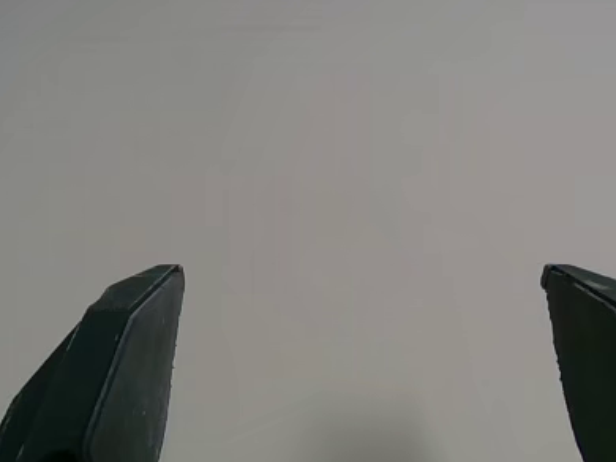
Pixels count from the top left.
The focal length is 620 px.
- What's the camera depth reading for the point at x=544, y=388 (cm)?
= 18.6
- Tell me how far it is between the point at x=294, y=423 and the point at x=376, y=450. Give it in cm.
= 2.6
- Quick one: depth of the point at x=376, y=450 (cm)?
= 17.4
